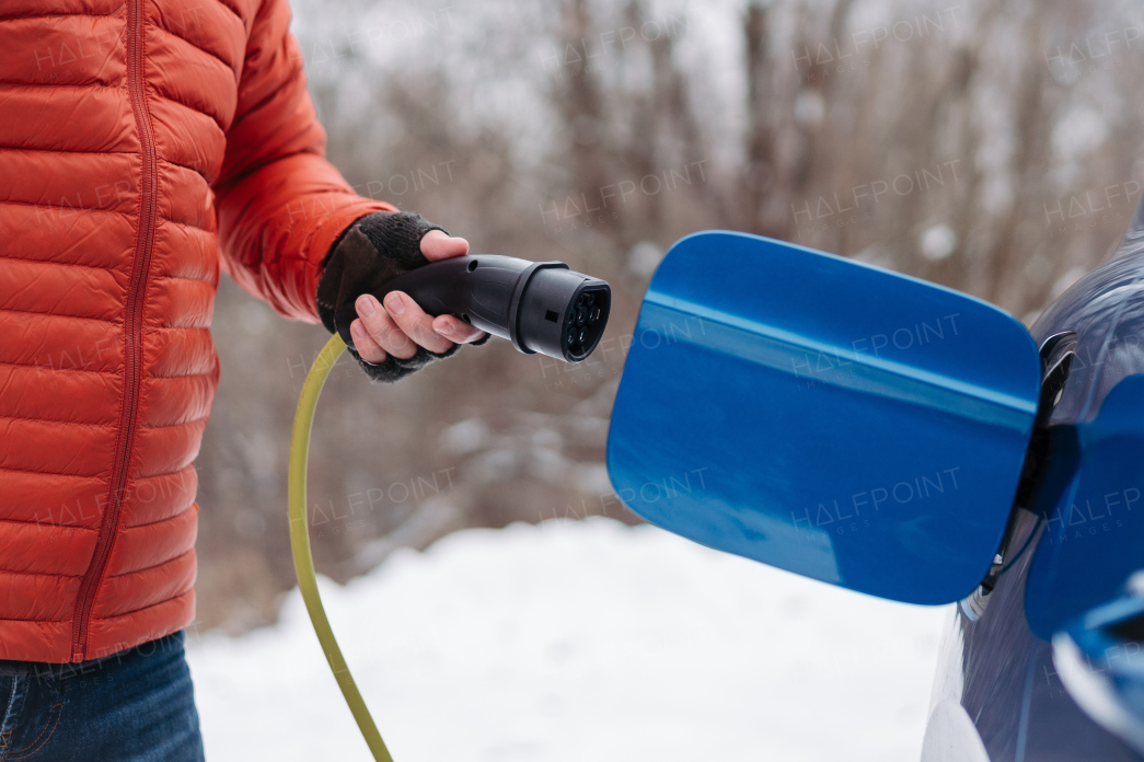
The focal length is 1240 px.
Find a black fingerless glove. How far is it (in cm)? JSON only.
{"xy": [370, 273], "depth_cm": 95.6}
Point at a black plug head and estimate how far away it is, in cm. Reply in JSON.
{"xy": [561, 312], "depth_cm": 83.9}
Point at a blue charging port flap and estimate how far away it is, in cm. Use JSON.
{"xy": [822, 417], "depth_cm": 68.2}
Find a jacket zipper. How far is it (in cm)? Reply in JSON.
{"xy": [133, 292], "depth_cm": 84.6}
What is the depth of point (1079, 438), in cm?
68.4
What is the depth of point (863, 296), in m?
0.690
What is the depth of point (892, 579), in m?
0.680
